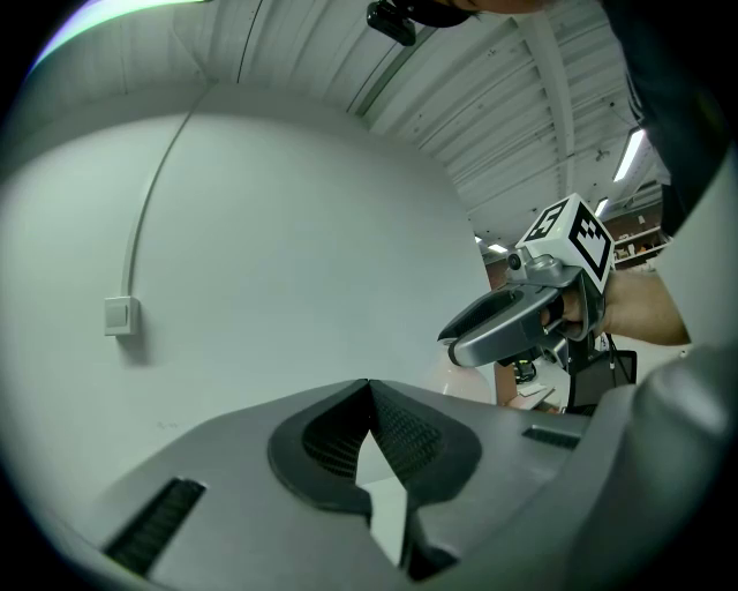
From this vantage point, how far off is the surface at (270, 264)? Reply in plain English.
About 457 mm from the camera.

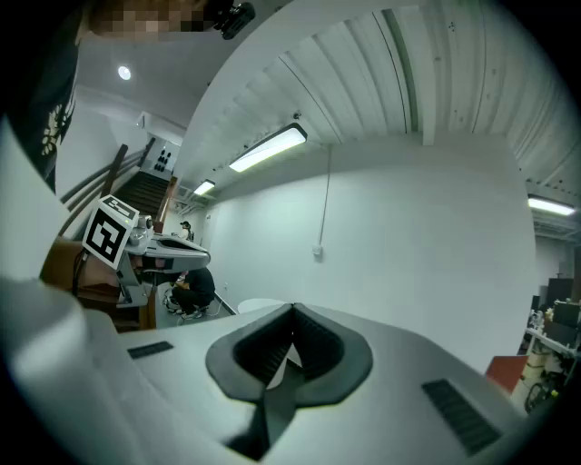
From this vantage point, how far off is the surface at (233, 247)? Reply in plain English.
About 2445 mm from the camera.

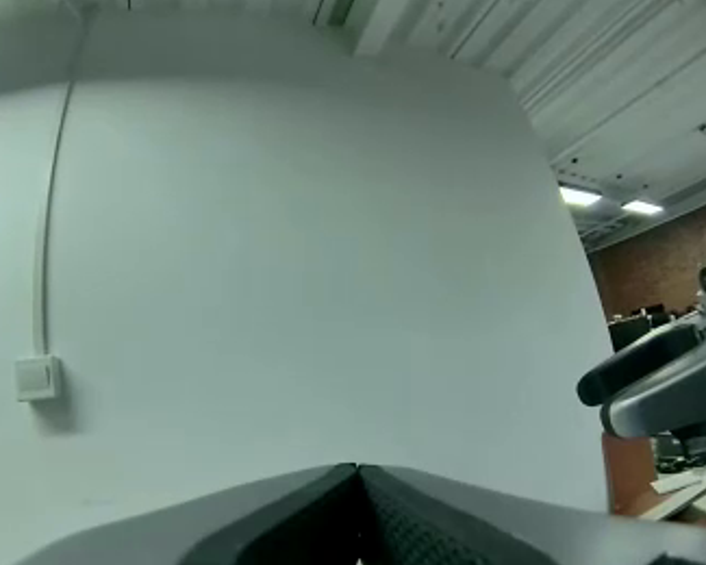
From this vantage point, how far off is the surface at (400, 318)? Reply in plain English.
About 903 mm from the camera.

